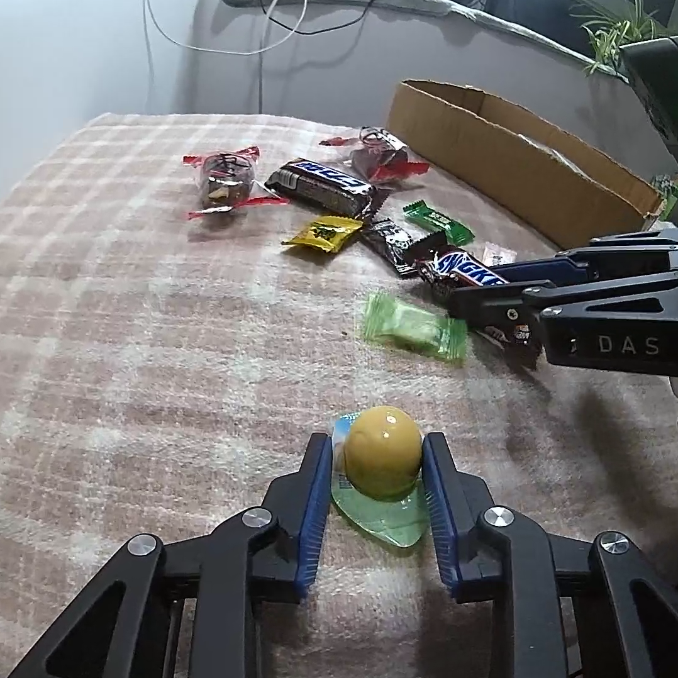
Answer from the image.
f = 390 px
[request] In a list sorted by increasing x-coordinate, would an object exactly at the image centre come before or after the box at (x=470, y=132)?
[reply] before
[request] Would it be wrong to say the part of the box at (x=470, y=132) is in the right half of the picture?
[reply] no
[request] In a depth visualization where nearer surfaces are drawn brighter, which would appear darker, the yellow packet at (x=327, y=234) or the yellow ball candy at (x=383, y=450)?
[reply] the yellow packet
